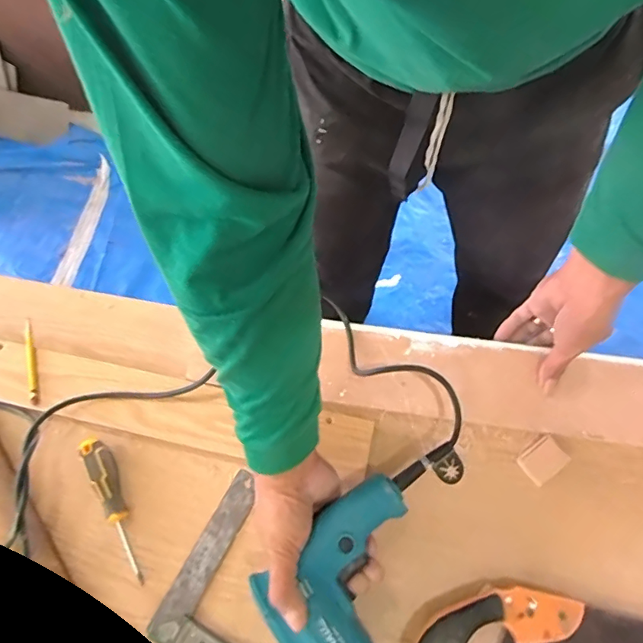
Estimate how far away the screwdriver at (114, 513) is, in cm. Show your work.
Edges: (88, 438), (143, 583)
Physical size across the line of sight ≈ 17.1 cm
Size in the image = √((143 − 88)² + (583 − 438)²) = 155 px
Focal length ≈ 480 px
Distance = focal length × physical size / size in the image = 480 × 17.1 / 155 = 53.0 cm
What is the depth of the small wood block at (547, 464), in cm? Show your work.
Edges: (525, 475), (559, 445)
Physical size across the line of sight ≈ 5.1 cm
Size in the image = √((559 − 525)² + (475 − 445)²) = 45 px
Distance = focal length × physical size / size in the image = 480 × 5.1 / 45 = 54.4 cm
